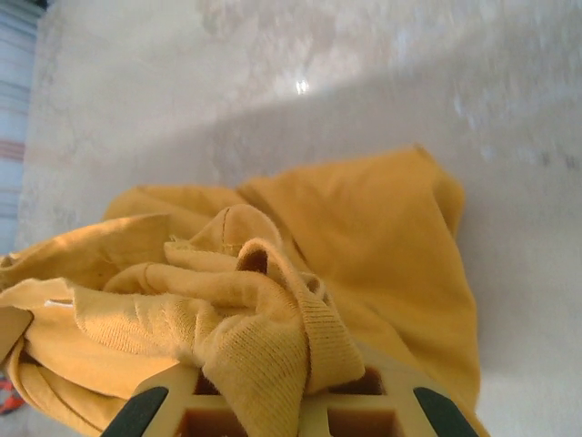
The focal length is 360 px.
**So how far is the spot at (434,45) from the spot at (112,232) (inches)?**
About 7.6 in.

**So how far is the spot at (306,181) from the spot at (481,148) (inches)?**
About 3.8 in.

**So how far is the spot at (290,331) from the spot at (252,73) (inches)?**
About 10.2 in.

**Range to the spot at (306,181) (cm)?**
About 22.2 cm.

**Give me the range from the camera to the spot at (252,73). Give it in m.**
About 0.284 m.

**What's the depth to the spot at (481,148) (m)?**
About 0.179 m.

